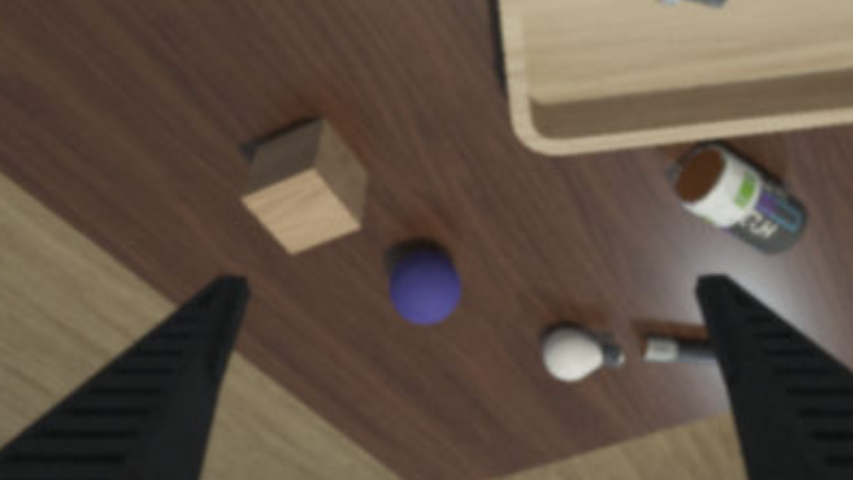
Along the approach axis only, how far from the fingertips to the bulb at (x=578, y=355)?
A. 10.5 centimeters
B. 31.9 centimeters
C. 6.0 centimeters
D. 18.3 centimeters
D

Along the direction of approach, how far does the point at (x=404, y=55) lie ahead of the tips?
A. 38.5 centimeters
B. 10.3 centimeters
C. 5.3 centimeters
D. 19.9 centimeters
D

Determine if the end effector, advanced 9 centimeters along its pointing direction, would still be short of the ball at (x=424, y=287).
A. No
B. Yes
B

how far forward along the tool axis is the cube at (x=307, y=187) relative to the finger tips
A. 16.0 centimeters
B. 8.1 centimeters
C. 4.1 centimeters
A

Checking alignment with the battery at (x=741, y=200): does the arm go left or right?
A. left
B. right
B

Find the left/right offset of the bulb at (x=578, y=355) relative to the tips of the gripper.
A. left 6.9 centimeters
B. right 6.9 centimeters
B

